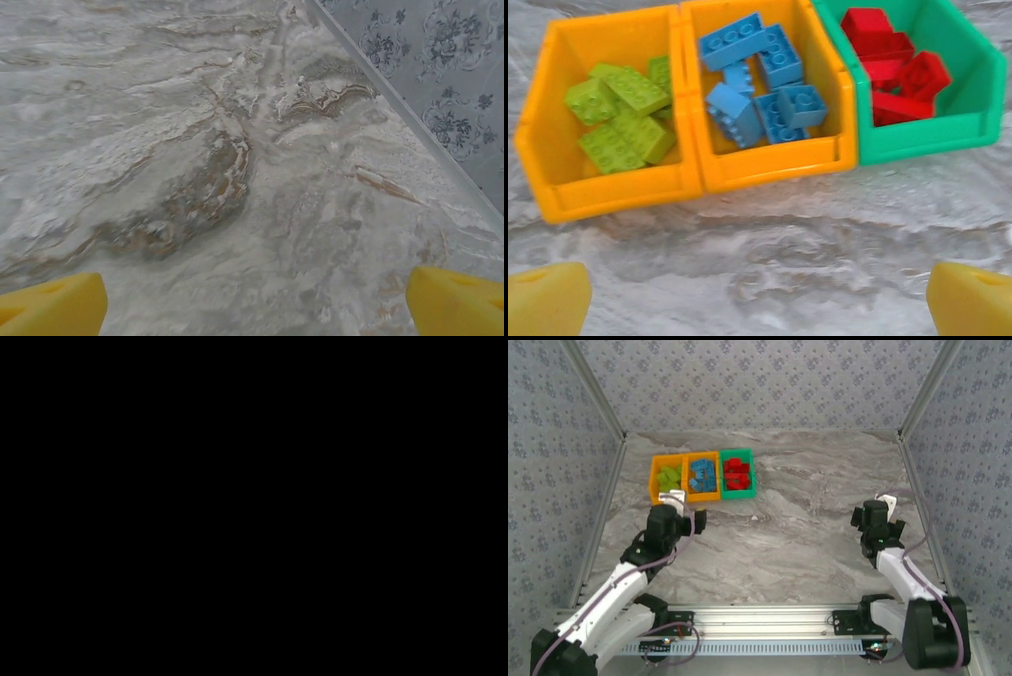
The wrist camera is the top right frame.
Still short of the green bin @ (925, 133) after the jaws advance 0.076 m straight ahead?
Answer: yes
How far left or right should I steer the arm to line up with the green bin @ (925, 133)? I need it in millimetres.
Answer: 133 mm to the right to line up with the green bin @ (925, 133).
